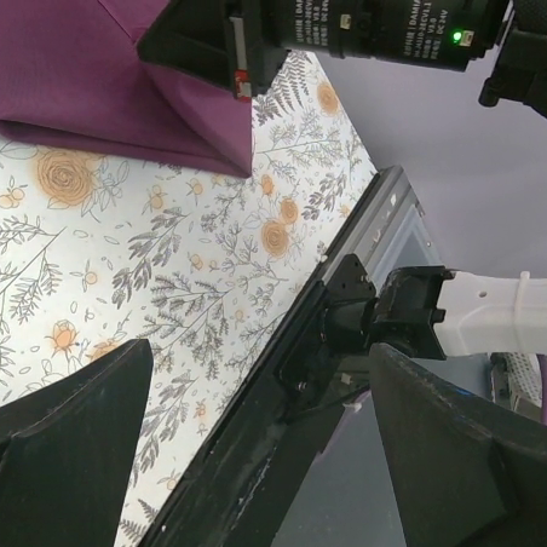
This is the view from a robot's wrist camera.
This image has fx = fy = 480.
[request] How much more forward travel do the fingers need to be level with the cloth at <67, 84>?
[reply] About 0.262m
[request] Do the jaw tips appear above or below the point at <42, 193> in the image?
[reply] Below
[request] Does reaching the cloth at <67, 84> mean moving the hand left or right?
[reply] Left
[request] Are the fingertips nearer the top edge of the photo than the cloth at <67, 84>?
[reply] No
